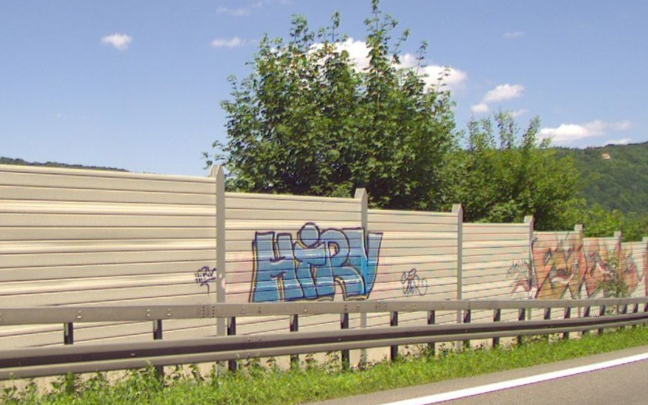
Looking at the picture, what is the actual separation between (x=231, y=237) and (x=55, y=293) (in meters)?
3.35

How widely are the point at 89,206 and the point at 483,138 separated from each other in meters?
18.4

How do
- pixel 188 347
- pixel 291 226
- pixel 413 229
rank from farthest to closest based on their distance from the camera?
1. pixel 413 229
2. pixel 291 226
3. pixel 188 347

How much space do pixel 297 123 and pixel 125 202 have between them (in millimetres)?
8082

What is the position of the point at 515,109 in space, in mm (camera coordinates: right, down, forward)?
(5992, -2815, 25788)

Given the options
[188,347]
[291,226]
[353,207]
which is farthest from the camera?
[353,207]

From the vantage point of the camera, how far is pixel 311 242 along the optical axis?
1336cm

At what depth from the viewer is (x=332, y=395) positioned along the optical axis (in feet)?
32.6

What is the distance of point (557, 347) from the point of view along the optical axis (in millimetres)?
16346

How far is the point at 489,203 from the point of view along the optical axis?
25.8m

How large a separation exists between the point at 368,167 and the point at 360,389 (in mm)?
7976

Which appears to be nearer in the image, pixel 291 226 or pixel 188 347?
pixel 188 347

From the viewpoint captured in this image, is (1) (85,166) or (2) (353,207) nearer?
(1) (85,166)

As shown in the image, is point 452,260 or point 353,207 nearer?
point 353,207

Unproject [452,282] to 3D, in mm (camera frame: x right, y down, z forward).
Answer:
(2843, 1785, 17546)

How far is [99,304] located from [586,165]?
18.9m

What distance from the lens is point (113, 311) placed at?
8.21 m

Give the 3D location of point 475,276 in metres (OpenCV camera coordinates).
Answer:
(3.52, 1.73, 18.47)

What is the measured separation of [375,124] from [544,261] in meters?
6.25

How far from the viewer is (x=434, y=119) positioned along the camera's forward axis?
1784cm

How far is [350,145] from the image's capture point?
59.6 feet

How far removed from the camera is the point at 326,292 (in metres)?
13.7

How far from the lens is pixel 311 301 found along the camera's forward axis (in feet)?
36.3
